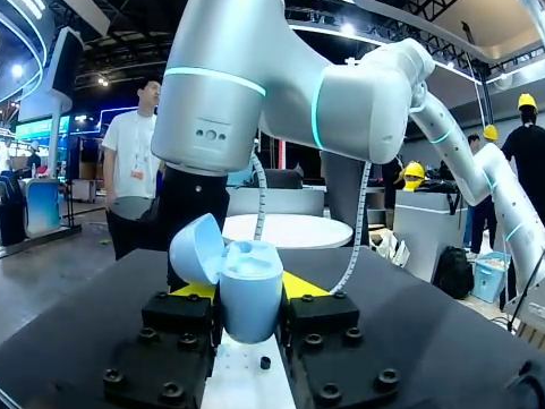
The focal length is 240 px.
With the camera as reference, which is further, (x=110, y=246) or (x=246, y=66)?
(x=110, y=246)

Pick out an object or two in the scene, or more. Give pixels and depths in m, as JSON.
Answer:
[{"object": "case", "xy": [250, 306], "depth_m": 0.091}]

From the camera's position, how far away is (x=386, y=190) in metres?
2.368

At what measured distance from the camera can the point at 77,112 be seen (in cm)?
437.3

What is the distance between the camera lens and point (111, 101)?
4.653m

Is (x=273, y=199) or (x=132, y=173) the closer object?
(x=132, y=173)

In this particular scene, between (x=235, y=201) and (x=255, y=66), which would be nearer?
(x=255, y=66)

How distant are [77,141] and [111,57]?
238.9 cm

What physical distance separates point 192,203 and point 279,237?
0.691 metres

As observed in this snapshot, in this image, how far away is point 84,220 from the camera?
10.895 ft

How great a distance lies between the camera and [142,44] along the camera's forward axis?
13.880 ft

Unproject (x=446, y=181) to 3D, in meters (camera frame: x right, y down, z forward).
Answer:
(1.551, -0.156, 1.690)

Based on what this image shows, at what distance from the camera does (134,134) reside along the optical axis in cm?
99.0

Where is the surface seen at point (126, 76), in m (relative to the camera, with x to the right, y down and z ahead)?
(-3.712, -3.246, 4.621)

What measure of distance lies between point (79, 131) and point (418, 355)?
6.960 m

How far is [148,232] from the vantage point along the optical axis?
0.195 m

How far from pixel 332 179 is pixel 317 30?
2630 millimetres

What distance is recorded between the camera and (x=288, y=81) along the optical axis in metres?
0.183
